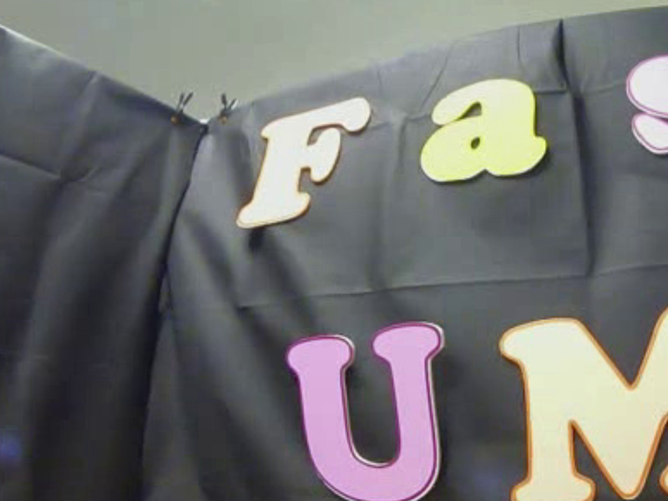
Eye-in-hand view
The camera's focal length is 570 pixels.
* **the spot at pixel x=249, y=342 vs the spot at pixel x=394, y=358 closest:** spot at pixel x=394, y=358
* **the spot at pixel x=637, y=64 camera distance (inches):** 36
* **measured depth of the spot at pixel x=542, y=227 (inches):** 33
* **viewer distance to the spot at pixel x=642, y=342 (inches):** 27
